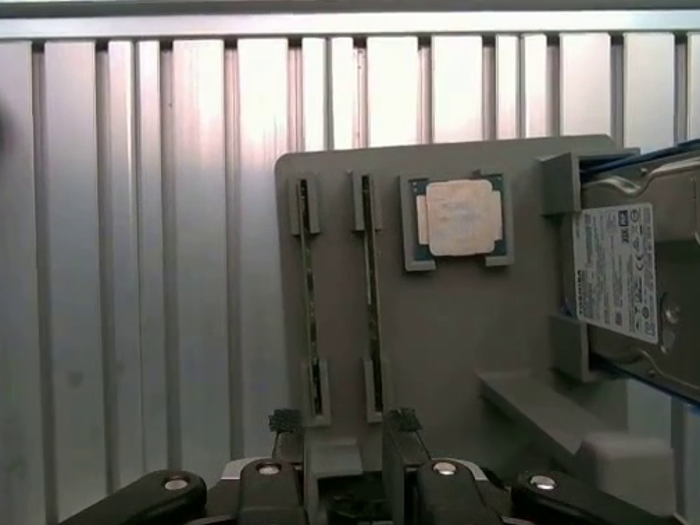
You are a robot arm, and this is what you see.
Range to the hard drive @ [661, 277] (mm)? A rough figure will do. Reply in plain English. The range from the camera to the hard drive @ [661, 277] is 240 millimetres.
What's the camera's distance to the square silver processor @ [460, 217] (mm)? A rough figure will do. Reply in plain English. The distance from the camera to the square silver processor @ [460, 217] comes out to 322 millimetres.
Give me the depth of pixel [261, 43]. Report lengths in mm. A rough figure will do. Reply in plain English. From the lens, pixel [261, 43] is about 333 millimetres away.
200 millimetres — is pixel [514, 402] closer than that to the camera? no
